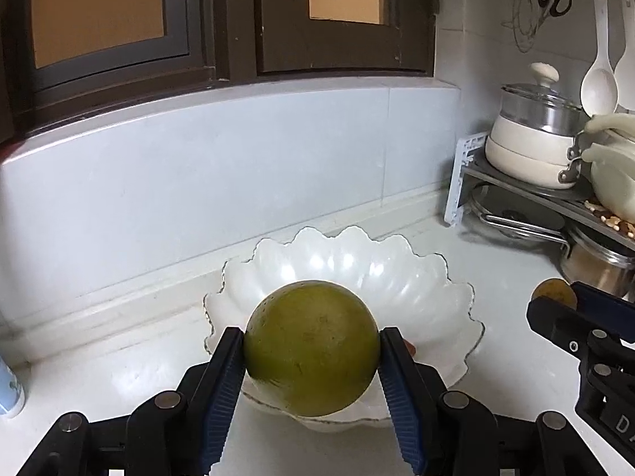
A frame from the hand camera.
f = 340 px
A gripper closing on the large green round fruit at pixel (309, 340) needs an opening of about 4.2 centimeters.
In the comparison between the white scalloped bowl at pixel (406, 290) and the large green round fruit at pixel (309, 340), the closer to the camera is the large green round fruit.
